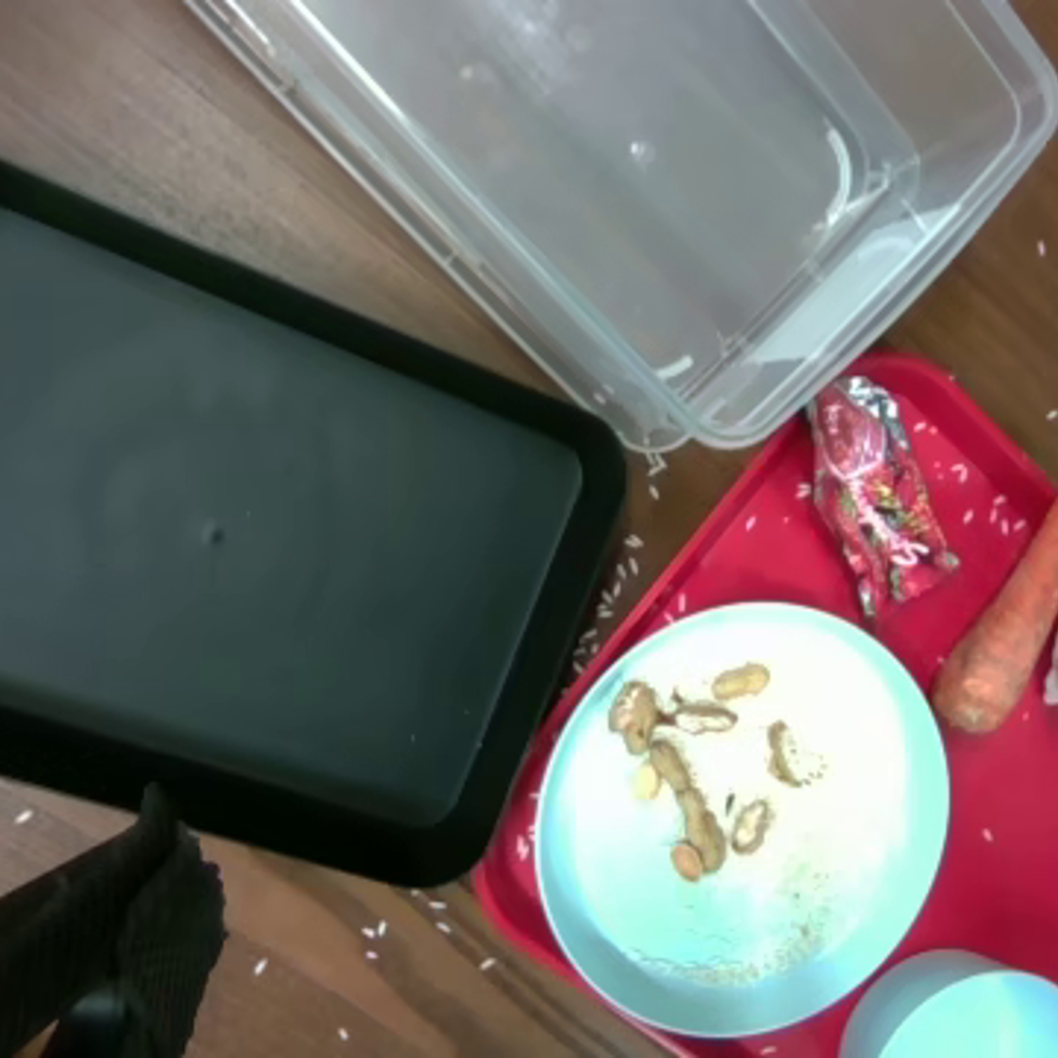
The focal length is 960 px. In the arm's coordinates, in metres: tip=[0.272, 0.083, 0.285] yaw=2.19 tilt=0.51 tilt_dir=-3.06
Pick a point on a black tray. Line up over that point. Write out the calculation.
Black tray: at (177, 542)
Going straight down, the gripper lands at: (465, 594)
Error right in the image: about -0.105 m
Error up in the image: about 0.022 m
Image right, in the arm's axes = (cos(yaw), sin(yaw)) = (cos(2.19), sin(2.19)) = (-0.580, 0.814)
Image up, in the arm's axes = (-sin(yaw), cos(yaw)) = (-0.814, -0.580)
Move = error right * image right + error up * image up = -0.105 * (-0.580, 0.814) + 0.022 * (-0.814, -0.580) = (0.043, -0.098) m
New position = tip + move = (0.272, 0.083) + (0.043, -0.098) = (0.315, -0.015) m
Length of the move = sqrt(0.043^2 + (-0.098)^2) = 0.107 m
Lined up to begin with (within 0.02 m)? 0.107 >= 0.02, so no
